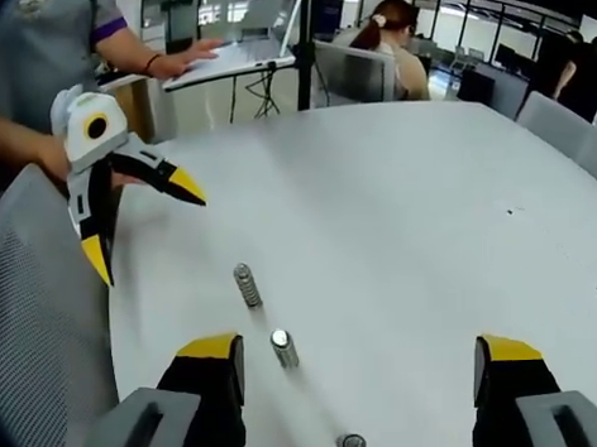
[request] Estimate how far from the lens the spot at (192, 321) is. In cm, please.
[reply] I'd estimate 24.5 cm.
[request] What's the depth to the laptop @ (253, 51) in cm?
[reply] The depth is 54.2 cm.
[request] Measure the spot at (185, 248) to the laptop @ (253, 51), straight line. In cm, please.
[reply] Close to 49.2 cm.
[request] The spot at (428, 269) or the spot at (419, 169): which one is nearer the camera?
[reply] The spot at (428, 269) is closest.
